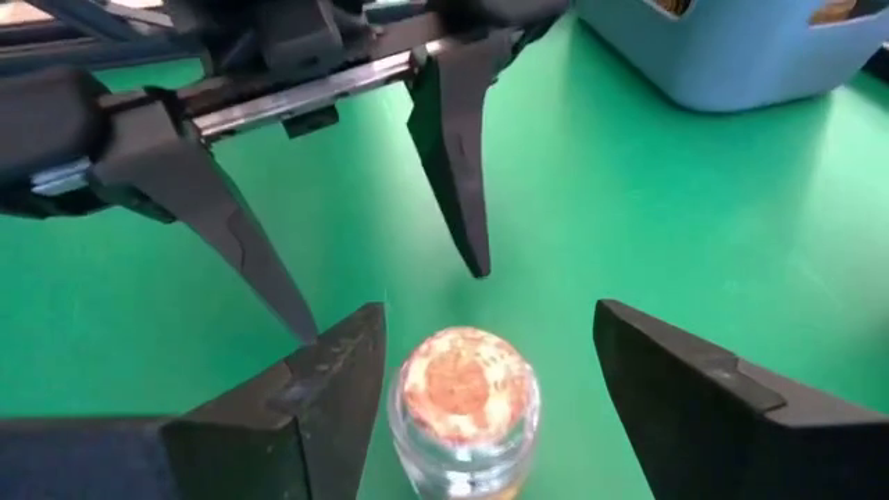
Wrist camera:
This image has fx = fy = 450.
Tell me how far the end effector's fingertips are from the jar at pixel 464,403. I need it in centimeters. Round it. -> 2 cm
